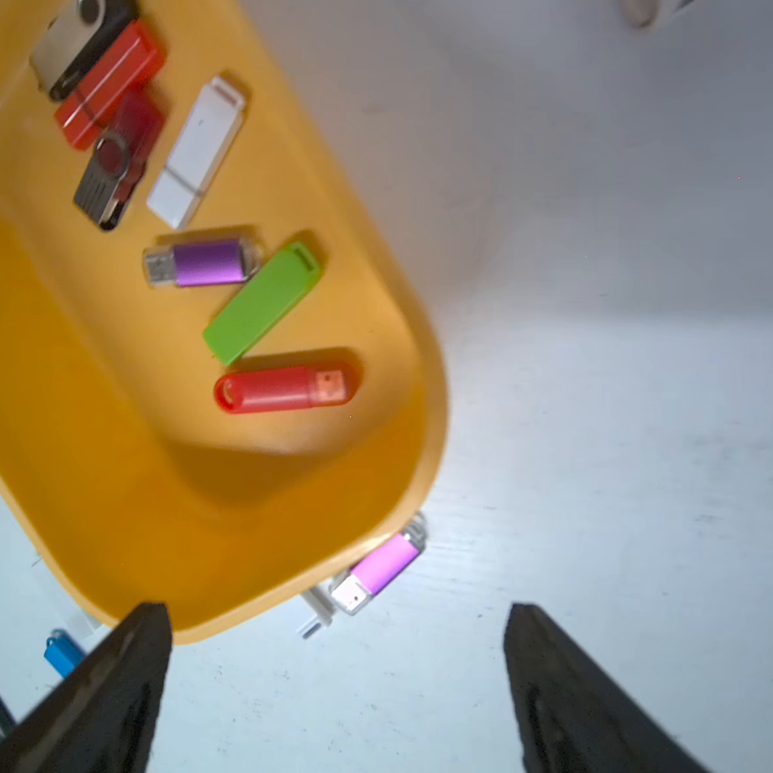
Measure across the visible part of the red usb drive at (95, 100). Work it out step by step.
Physical size: about 5.3 cm
Edge pixels: (65, 134), (152, 38)
Size in pixels = sqrt((152 - 65)^2 + (134 - 38)^2) = 130 px
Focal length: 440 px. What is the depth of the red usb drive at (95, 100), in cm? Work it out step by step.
Depth = focal length * physical size / size in pixels = 440 * 5.3 / 130 = 17.9 cm
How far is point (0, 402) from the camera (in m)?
0.18
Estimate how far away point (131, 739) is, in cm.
8.6
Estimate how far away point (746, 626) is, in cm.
16.4
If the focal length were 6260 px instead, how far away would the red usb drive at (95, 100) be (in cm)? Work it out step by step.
Depth = focal length * physical size / size in pixels = 6260 * 5.3 / 130 = 255.2 cm
